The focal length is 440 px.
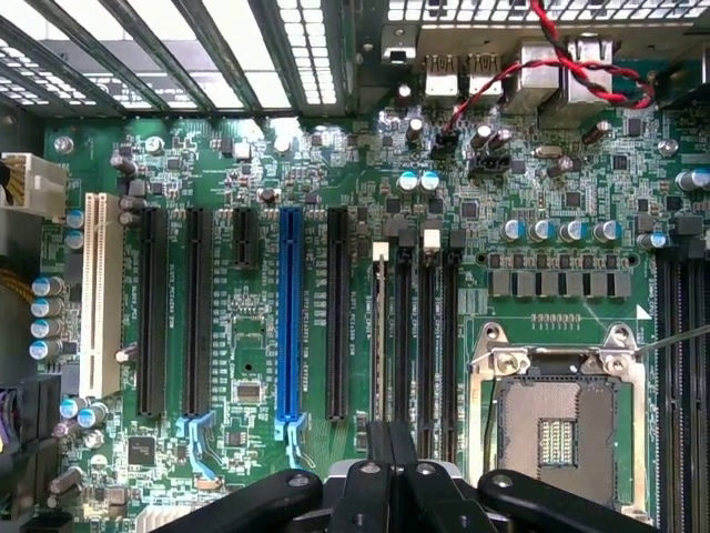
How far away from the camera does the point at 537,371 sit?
18.9 centimetres

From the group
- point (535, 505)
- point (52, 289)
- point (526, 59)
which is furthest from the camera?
point (52, 289)

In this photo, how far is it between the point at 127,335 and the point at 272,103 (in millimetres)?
121

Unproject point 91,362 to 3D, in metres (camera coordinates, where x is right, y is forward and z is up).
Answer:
(-0.109, 0.180, -0.038)

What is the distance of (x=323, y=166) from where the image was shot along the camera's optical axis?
0.196 metres

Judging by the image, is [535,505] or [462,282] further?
[462,282]

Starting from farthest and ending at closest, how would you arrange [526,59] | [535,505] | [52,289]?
[52,289] > [526,59] > [535,505]

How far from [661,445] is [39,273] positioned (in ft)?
0.938

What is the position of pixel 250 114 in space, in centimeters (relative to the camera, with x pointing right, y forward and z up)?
(-4.7, 19.6, 7.0)

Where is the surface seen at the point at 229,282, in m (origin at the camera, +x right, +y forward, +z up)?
(-0.056, 0.195, -0.005)

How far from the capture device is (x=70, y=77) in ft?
0.530

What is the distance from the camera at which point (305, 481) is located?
0.093m

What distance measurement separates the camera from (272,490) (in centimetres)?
8.9

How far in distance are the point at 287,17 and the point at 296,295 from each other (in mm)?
102

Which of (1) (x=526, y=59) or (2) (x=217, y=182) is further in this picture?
(2) (x=217, y=182)

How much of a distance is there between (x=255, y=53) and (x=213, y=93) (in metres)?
0.040

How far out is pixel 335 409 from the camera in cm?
18.5

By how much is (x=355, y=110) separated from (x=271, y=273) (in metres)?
0.082

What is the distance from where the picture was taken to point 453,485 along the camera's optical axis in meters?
0.094

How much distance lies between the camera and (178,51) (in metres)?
0.146

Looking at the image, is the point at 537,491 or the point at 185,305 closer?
the point at 537,491

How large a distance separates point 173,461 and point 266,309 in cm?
7.9

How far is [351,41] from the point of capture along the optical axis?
0.141 meters
